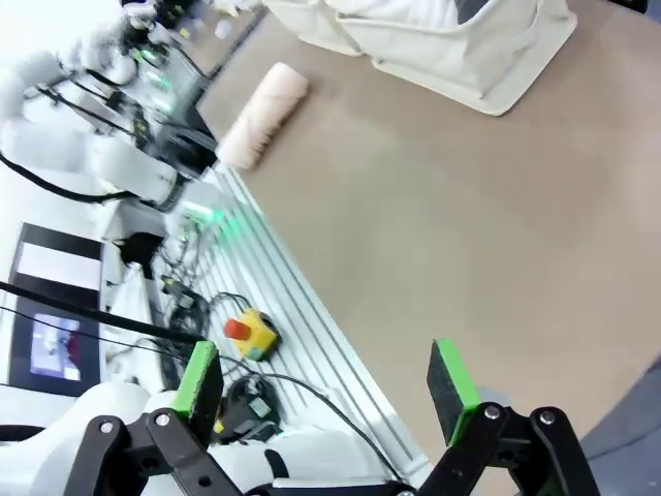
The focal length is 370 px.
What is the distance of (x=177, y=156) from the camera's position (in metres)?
2.269

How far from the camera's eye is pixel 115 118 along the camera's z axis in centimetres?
242.1

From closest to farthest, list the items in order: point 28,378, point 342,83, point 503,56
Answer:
point 503,56 → point 342,83 → point 28,378

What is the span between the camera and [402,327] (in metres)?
0.404

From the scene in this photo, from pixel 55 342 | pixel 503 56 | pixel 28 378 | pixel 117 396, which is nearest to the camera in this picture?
pixel 117 396

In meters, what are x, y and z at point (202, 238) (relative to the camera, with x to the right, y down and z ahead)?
(-0.367, -0.051, 1.024)

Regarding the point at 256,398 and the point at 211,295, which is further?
the point at 211,295

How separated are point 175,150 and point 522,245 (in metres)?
2.373

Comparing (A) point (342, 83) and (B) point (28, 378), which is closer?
(A) point (342, 83)

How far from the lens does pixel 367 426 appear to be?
545 millimetres

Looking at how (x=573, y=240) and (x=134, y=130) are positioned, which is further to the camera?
(x=134, y=130)

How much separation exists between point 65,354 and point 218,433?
58.7 centimetres

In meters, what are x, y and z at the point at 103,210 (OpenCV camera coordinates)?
(-1.534, -0.309, 2.189)

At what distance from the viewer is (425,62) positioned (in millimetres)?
402

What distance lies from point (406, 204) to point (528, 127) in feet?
0.581

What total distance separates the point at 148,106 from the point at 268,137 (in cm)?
148.3

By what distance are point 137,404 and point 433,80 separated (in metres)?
0.509

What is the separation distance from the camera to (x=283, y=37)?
0.841 m

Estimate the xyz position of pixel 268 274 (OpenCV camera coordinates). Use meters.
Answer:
(-0.139, 0.039, 0.807)

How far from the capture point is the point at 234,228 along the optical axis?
0.945 metres

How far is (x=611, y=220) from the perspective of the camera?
0.949ft

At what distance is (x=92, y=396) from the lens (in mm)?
299

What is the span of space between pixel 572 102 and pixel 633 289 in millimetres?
223
